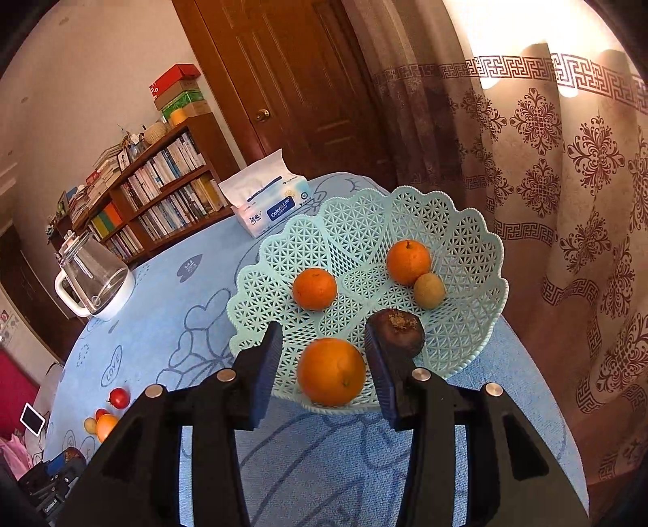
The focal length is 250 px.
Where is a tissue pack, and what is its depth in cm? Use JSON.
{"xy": [271, 203], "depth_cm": 38.8}
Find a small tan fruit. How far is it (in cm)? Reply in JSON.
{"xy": [429, 290], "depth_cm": 17.7}
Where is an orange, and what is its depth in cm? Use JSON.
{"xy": [331, 372], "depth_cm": 9.6}
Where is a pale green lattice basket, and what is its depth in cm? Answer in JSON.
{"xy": [466, 227], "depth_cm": 18.0}
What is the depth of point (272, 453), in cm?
14.0
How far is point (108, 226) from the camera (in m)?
1.428
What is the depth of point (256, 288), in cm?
22.6
